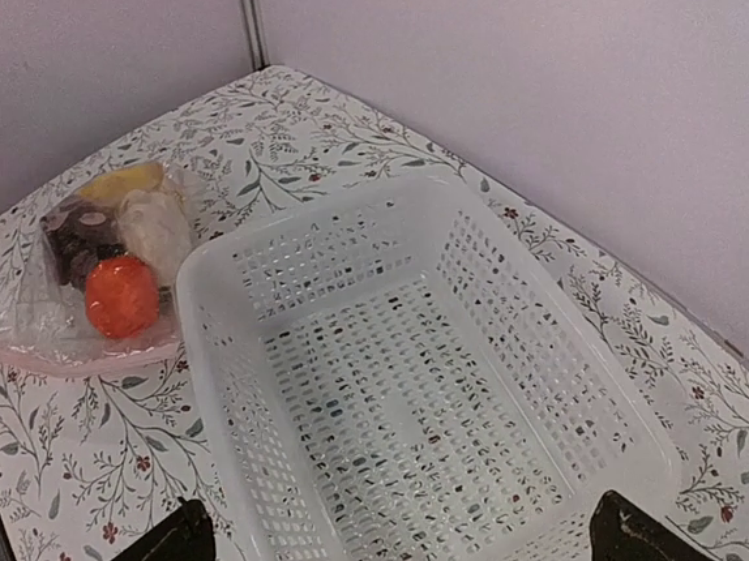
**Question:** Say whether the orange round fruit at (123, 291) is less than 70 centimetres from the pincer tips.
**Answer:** Yes.

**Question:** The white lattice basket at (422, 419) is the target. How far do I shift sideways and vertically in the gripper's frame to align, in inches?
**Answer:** Right: 0.9 inches, down: 6.4 inches.

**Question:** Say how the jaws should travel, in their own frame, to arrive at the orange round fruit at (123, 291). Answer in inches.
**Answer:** Left: 9.9 inches, down: 2.3 inches, forward: 10.4 inches.

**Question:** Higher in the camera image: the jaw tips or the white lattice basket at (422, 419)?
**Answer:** The white lattice basket at (422, 419).

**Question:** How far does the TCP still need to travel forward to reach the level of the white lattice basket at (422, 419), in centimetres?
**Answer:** 22.9 centimetres.

